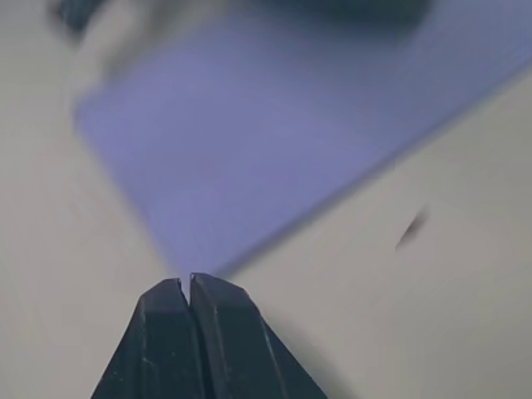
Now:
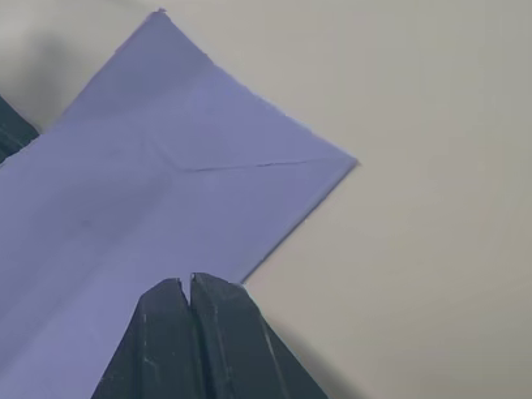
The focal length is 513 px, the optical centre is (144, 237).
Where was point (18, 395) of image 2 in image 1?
[270, 135]
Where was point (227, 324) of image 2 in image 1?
on the gripper
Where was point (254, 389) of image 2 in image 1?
on the gripper
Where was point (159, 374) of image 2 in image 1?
on the gripper
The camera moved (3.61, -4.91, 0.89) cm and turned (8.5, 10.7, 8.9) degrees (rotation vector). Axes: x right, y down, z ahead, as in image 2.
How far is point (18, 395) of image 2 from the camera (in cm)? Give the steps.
Match in image 1: (270, 135)
Lens distortion: small
Without the rotation = (270, 135) rotated by (-8.5, -10.7, -8.9) degrees = (160, 204)
Disparity in y = 204 - 395 = -191 px
Pixels from centre = 204 - 237 = -33 px
Depth = (focal length × move down - pixels from centre × move ahead) / disparity = (513 × (-4.91) - (-33) × 0.89) / (-191) = (-2518.83 - (-29.37)) / (-191) = -2489.46 / (-191) = 13.0 cm
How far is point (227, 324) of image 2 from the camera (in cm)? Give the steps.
Match in image 1: it moves with the camera, so can't triangulate
Depth by eye ≈ 7.4 cm
